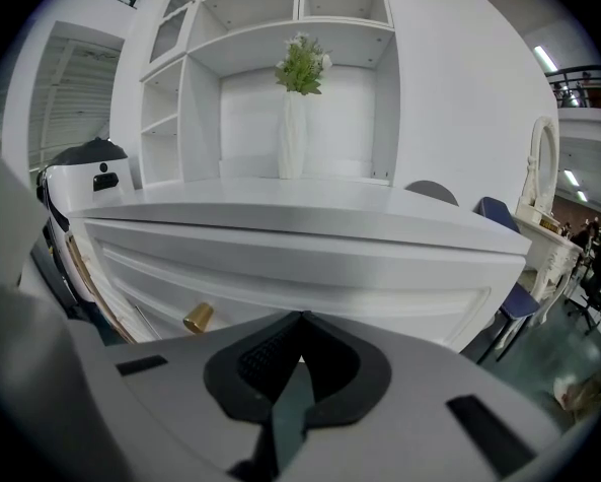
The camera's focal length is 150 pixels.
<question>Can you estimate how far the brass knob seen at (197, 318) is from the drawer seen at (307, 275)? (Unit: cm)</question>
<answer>10.5</answer>
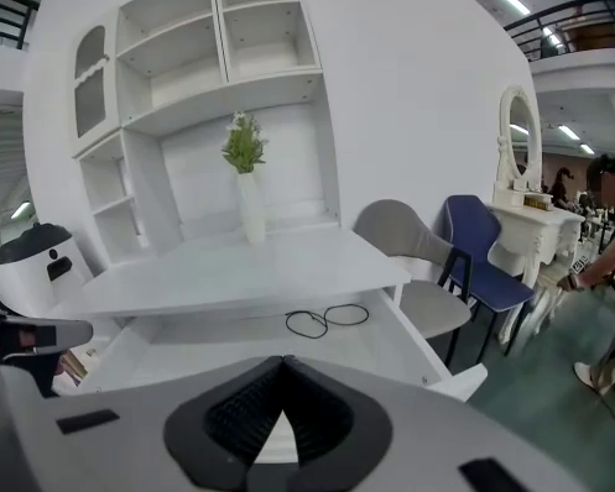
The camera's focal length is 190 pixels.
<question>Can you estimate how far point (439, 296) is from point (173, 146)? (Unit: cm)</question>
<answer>130.3</answer>
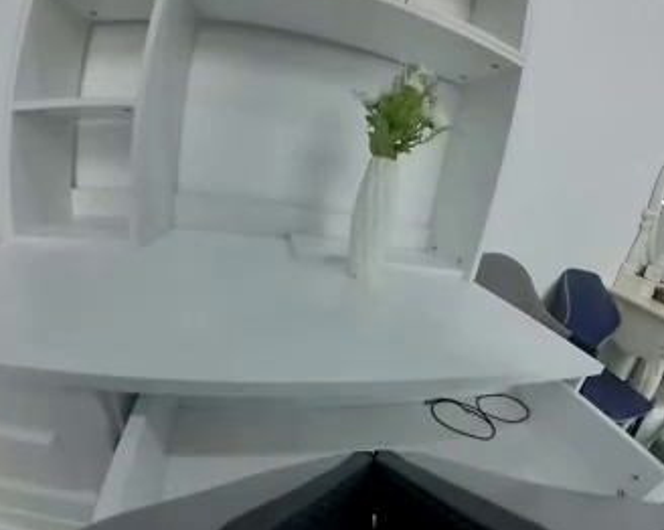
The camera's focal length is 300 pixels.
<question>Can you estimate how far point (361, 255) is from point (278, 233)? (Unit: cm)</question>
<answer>31.7</answer>
